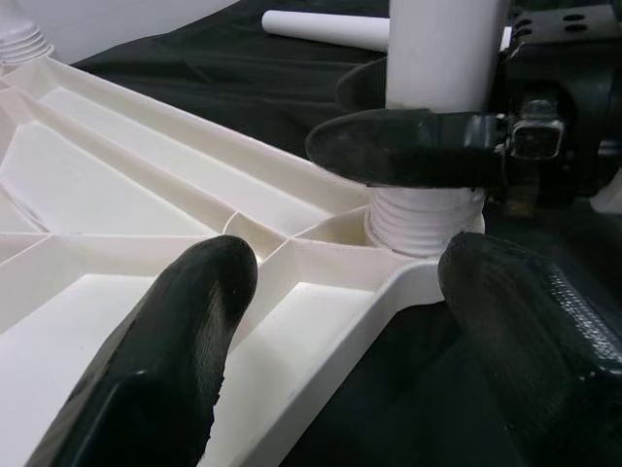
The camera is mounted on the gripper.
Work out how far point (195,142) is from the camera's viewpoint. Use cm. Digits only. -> 29.3
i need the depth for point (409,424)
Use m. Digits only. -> 0.161
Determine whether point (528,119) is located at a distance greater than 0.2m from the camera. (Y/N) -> N
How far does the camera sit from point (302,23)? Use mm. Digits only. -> 432
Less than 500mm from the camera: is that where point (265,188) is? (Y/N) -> Y
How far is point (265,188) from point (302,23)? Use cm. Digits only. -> 26.8
